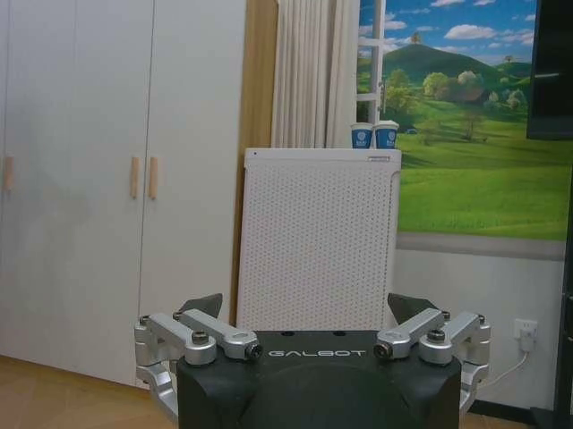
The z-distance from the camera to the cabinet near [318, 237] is 1.23 m.
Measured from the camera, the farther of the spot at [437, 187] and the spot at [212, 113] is the spot at [437, 187].
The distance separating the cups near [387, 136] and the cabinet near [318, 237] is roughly 0.44 m.
